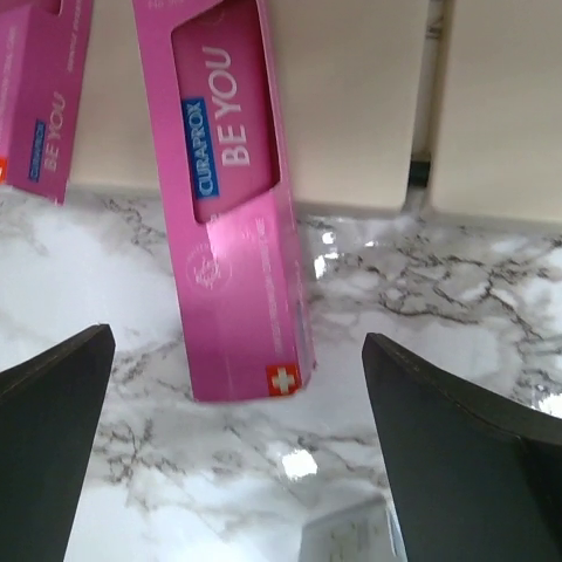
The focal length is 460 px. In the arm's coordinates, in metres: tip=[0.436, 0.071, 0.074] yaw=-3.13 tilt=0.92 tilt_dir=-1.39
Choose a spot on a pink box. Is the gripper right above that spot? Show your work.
Pink box: pixel (7, 75)
Where the gripper would land: (234, 344)
Gap right in the image ≈ -0.077 m
Gap up in the image ≈ 0.091 m
Image right, in the arm's axes = (cos(yaw), sin(yaw)) = (cos(-3.13), sin(-3.13)) = (-1.000, -0.012)
Image up, in the arm's axes = (-sin(yaw), cos(yaw)) = (0.012, -1.000)
Move = gap right × image right + gap up × image up = -0.077 × (-1.000, -0.012) + 0.091 × (0.012, -1.000) = (0.078, -0.090) m
Target = tip + move = (0.436, 0.071) + (0.078, -0.090) = (0.514, -0.019) m
Length of the move = √(0.078² + (-0.090)²) = 0.119 m
Lined up (within 0.02 m)? 0.119 ≥ 0.02, so no
